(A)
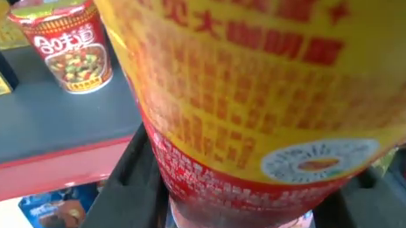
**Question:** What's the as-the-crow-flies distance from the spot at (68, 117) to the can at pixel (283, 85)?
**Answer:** I get 13.3 in.

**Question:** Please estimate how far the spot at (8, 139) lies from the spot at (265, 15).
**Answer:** 14.1 in or so.

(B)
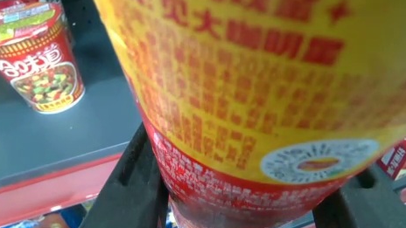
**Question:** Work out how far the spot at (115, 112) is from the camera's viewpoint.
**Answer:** Looks like 13.6 in.

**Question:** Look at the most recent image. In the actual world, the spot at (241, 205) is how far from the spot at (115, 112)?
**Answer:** approx 11.8 in

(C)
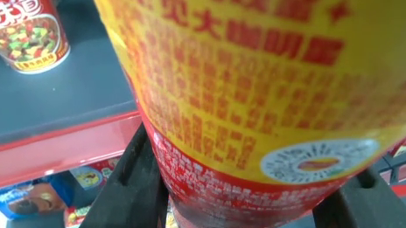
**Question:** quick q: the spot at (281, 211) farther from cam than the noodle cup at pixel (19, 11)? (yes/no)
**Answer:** No

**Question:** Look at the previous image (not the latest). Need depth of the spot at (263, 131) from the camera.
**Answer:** The spot at (263, 131) sits about 1.8 in away.

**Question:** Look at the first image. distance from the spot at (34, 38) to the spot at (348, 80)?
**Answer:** approx 13.4 in

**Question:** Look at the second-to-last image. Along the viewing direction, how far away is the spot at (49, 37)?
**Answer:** Depth: 11.6 in.

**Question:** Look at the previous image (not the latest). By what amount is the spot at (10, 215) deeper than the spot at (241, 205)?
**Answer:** Roughly 9.2 in farther from the camera.

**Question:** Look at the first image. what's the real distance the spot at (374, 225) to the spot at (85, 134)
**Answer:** The distance is about 11.6 in.

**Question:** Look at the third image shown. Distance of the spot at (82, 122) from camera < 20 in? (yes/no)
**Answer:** Yes

